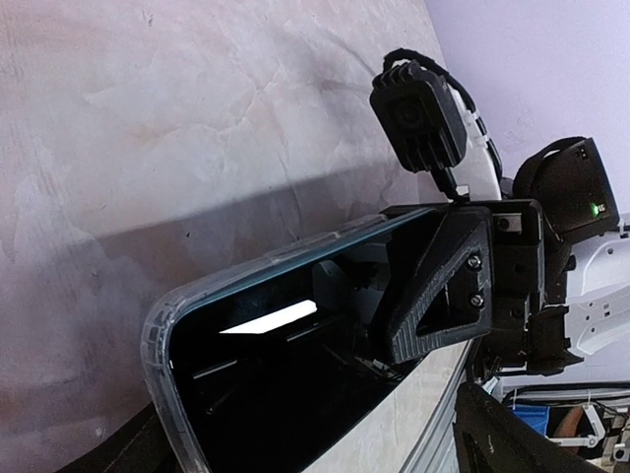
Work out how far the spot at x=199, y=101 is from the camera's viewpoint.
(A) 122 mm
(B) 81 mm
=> (A)
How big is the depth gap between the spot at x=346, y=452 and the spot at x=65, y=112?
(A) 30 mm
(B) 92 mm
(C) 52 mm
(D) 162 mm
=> (B)
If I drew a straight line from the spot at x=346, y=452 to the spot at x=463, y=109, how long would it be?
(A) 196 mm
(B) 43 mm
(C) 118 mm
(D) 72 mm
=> (A)
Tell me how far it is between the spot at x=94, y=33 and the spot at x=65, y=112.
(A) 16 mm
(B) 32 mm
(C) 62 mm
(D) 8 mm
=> (B)
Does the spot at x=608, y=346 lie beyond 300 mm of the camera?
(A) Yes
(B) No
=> (A)
